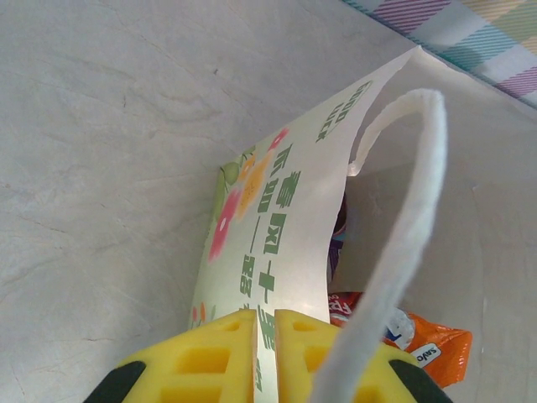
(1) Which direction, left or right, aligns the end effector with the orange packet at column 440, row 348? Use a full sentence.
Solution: Compared with the jaws, the orange packet at column 440, row 348 is off to the right.
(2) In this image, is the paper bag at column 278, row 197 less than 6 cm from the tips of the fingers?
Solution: nope
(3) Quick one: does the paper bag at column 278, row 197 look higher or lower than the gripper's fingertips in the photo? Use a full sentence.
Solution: In the photo, the paper bag at column 278, row 197 appears higher than the gripper's fingertips.
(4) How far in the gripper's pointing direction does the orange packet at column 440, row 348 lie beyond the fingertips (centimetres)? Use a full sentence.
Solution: Counting only the direction the gripper points, the orange packet at column 440, row 348 is ahead of the jaw tips by 5.7 cm.
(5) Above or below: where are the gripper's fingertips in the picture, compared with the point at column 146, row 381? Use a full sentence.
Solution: In the picture, the gripper's fingertips are above the point at column 146, row 381.
